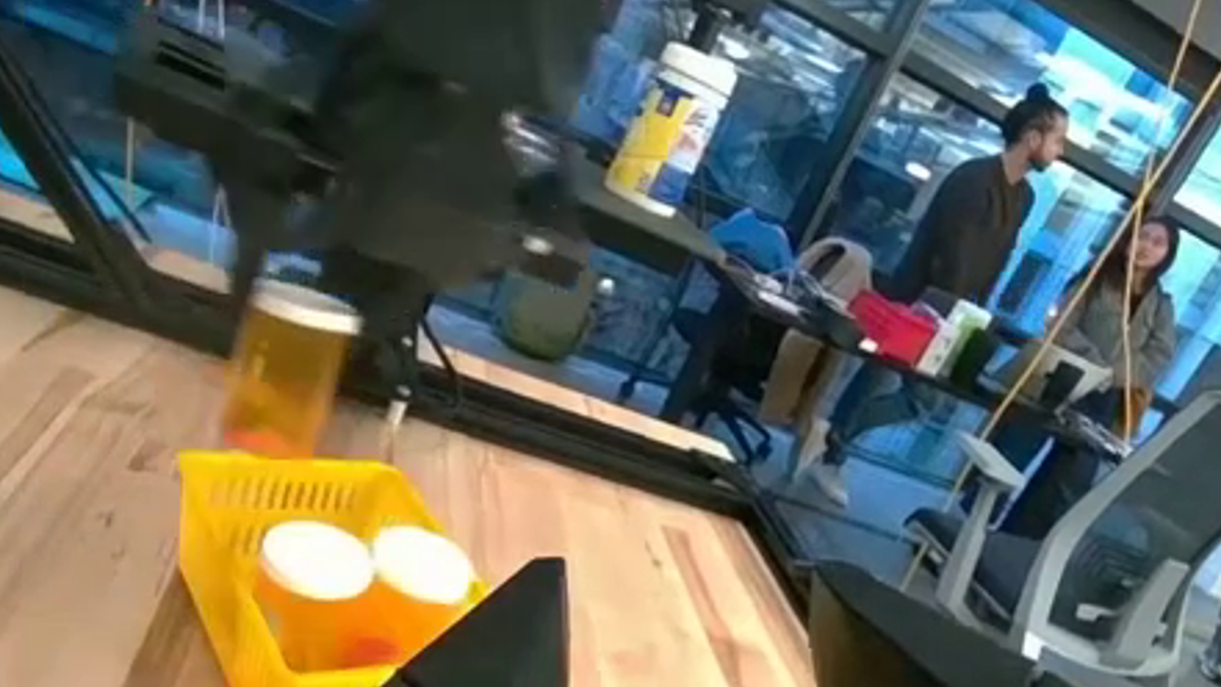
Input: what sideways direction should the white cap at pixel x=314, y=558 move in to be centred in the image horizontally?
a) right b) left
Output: a)
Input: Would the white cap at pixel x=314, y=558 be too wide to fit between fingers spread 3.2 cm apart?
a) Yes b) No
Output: a)
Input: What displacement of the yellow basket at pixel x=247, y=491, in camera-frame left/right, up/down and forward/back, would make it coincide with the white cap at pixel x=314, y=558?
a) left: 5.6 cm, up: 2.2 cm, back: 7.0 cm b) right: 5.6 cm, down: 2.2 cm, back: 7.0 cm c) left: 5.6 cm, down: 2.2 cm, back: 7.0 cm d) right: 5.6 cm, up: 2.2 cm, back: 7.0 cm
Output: b)
